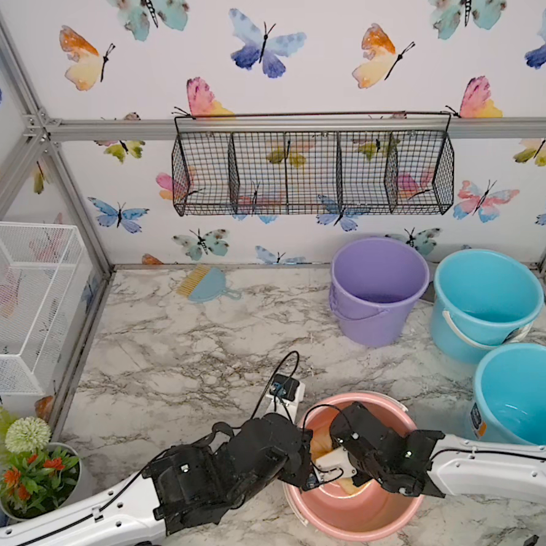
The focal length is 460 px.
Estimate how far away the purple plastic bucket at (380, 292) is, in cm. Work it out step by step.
Edge pixels: (376, 347), (383, 236)
Real span ~ 25.7 cm
Apparent span = sqrt((383 - 376)**2 + (347 - 236)**2) = 111 px
Distance from the camera = focal length * real span / apparent span = 460 * 25.7 / 111 = 106.5 cm
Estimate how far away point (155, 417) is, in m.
0.964
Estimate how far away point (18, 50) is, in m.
0.853
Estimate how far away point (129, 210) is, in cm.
113.7
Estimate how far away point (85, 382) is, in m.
1.011
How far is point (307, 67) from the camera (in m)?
0.883
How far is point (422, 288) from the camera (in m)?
0.957
